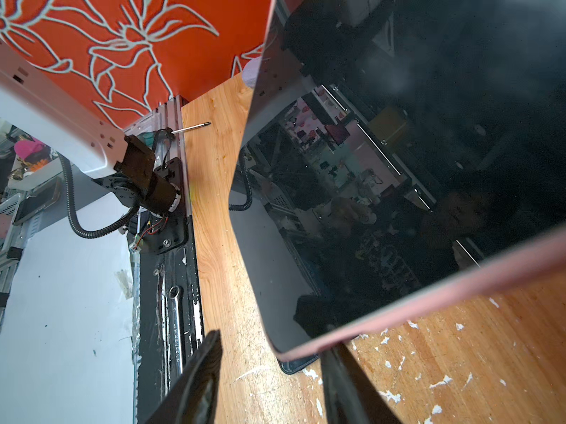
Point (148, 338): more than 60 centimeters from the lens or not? No
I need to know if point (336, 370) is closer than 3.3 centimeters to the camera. No
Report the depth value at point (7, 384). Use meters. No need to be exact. 0.43 meters
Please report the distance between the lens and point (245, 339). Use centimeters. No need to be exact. 33 centimeters
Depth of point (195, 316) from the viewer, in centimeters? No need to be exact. 37 centimeters
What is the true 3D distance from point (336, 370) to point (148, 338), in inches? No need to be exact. 16 inches
